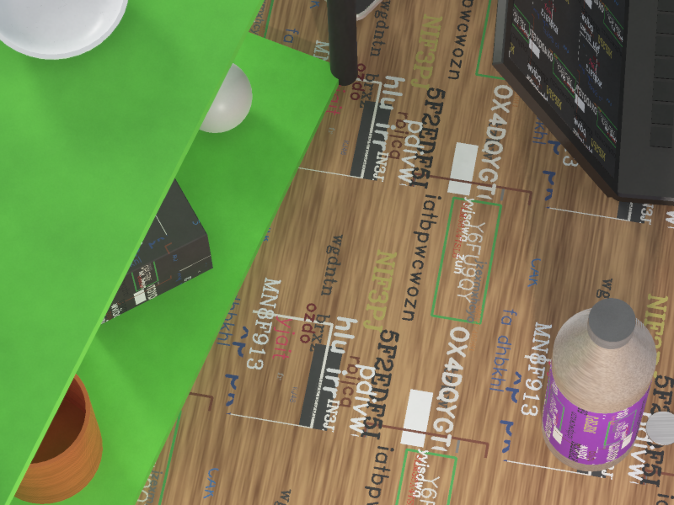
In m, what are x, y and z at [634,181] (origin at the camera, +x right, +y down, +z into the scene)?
(0.218, -0.052, 1.834)

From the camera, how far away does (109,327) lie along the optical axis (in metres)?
1.799

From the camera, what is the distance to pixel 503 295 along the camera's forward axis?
1813 millimetres

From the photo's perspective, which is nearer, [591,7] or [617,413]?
[617,413]

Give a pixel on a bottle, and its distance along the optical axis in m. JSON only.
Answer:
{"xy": [597, 386], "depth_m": 1.622}

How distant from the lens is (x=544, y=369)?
5.870 feet

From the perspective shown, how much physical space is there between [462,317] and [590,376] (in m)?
0.204

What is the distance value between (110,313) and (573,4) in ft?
1.302

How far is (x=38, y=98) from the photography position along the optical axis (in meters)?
1.540

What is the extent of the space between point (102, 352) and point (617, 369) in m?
0.392

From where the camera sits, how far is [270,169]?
6.059 ft

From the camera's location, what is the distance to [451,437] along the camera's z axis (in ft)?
5.809

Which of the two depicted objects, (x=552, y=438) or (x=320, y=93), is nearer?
(x=552, y=438)

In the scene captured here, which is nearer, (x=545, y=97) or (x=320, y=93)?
(x=545, y=97)

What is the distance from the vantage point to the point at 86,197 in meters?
1.512

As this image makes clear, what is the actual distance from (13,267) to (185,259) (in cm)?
29.6

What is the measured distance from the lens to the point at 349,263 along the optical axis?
1.826 metres

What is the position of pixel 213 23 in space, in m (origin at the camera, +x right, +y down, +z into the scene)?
(-0.077, -0.143, 1.558)
